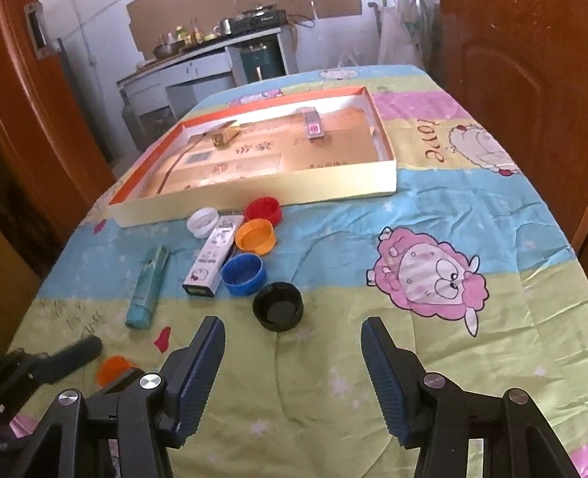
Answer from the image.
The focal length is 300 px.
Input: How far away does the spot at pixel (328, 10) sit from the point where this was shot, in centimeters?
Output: 160.9 centimeters.
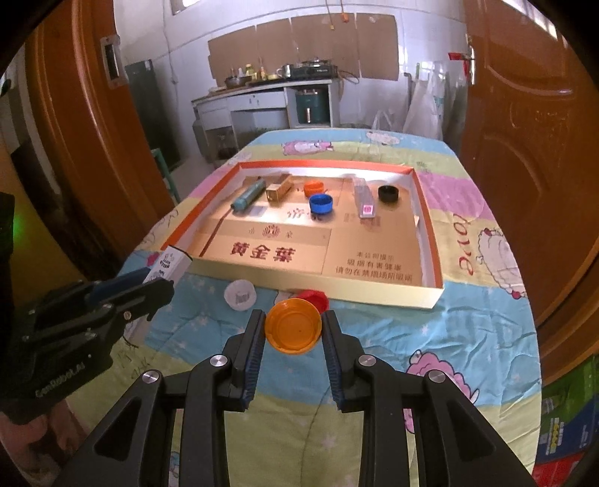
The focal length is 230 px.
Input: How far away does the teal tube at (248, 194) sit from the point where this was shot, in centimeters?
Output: 32.2 centimeters.
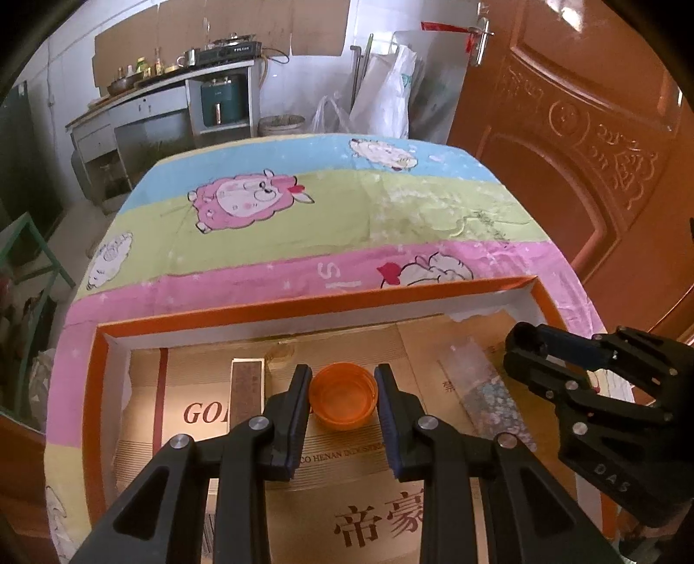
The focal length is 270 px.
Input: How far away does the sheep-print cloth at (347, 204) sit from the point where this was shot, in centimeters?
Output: 23.6 centimeters.
